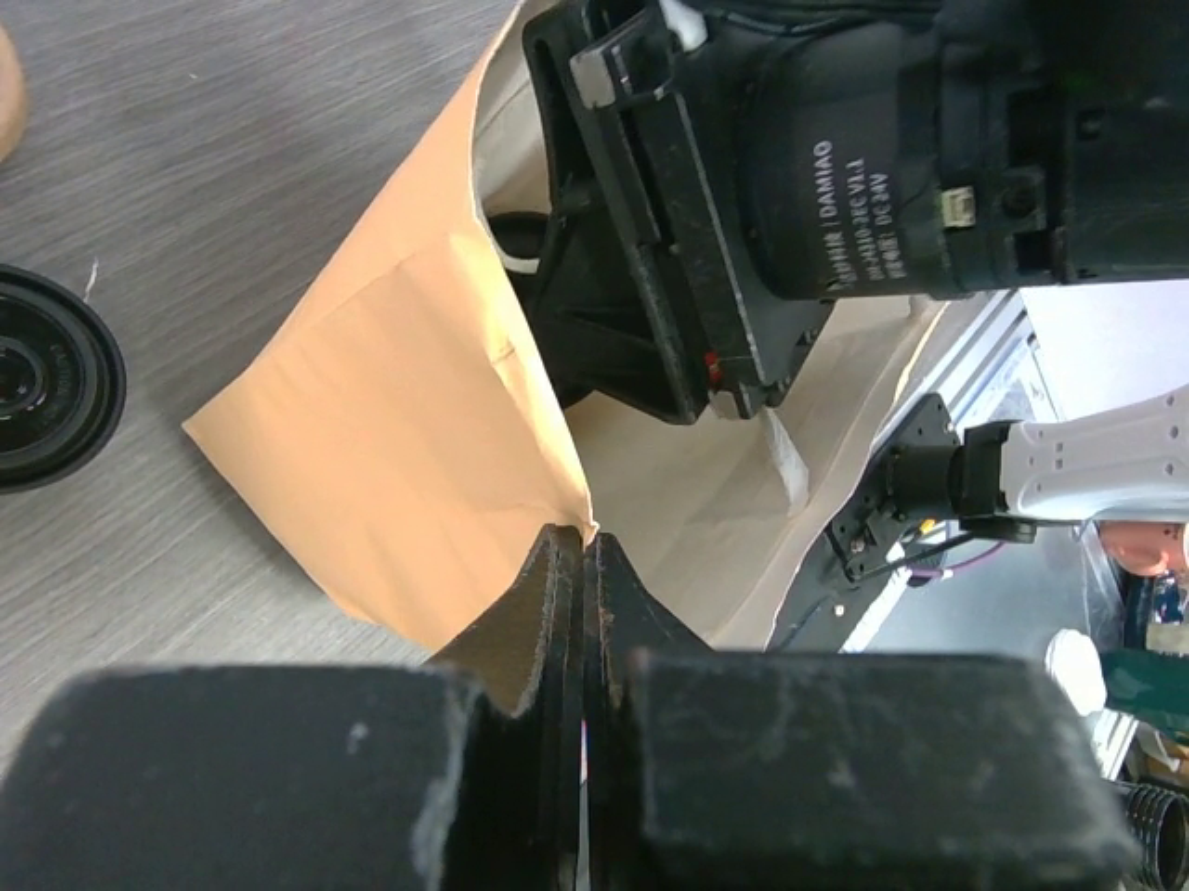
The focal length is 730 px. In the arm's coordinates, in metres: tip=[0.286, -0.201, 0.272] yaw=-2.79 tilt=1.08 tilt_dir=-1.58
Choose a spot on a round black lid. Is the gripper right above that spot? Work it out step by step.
Round black lid: at (38, 372)
Where the gripper would land: (301, 524)
Error right in the picture ~ -0.106 m
Error up in the picture ~ 0.059 m
Picture right, in the arm's axes = (cos(yaw), sin(yaw)) = (cos(-2.79), sin(-2.79)) = (-0.939, -0.344)
Picture up, in the arm's axes = (-sin(yaw), cos(yaw)) = (0.344, -0.939)
Move = error right * picture right + error up * picture up = -0.106 * (-0.939, -0.344) + 0.059 * (0.344, -0.939) = (0.120, -0.019) m
Target = tip + move = (0.286, -0.201) + (0.120, -0.019) = (0.406, -0.220) m
Distance to move = sqrt(0.120**2 + (-0.019)**2) = 0.121 m
Lined up (within 0.02 m)? 0.121 >= 0.02, so no
